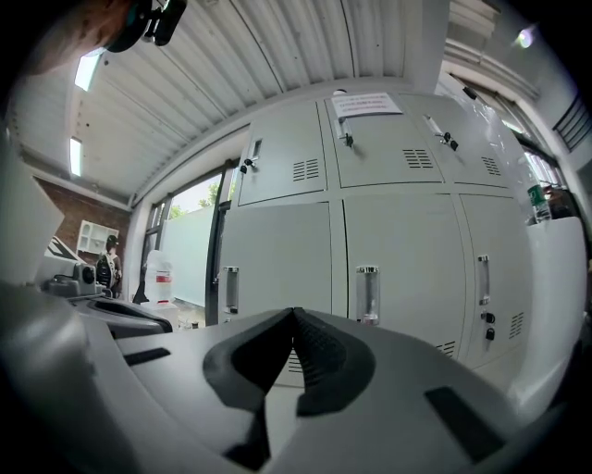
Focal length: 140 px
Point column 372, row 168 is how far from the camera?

0.285 m

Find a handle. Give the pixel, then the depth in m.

column 366, row 294, 0.234 m

